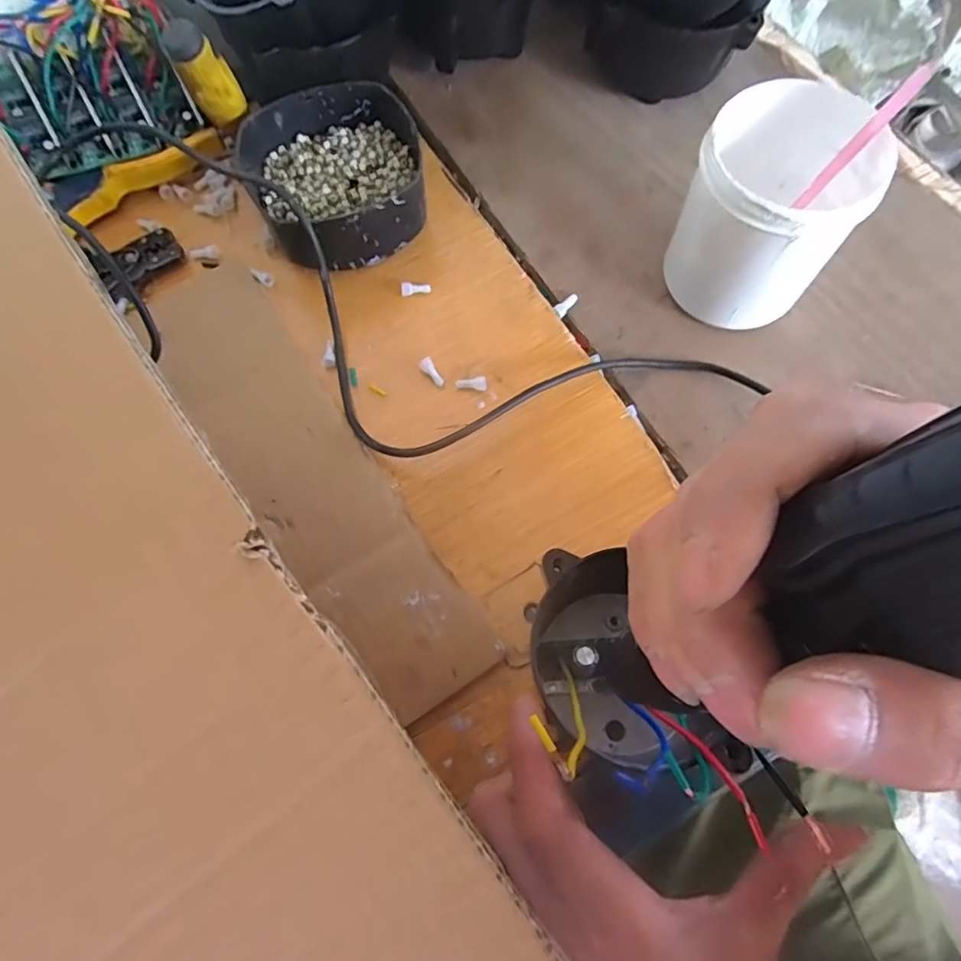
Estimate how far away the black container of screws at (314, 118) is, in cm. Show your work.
Endpoints: (234, 163), (422, 163)
Real size ≈ 13.3 cm
Apparent size = 422 − 234 = 188 px
Focal length ≈ 560 px
Distance from the camera = focal length × real size ÷ apparent size = 560 × 13.3 ÷ 188 = 39.6 cm
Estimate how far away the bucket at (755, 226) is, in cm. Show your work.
Endpoints: (862, 99), (682, 310)
Real size ≈ 16.9 cm
Apparent size = √((862 − 682)² + (310 − 99)²) = 277 px
Distance from the camera = focal length × real size ÷ apparent size = 560 × 16.9 ÷ 277 = 34.2 cm
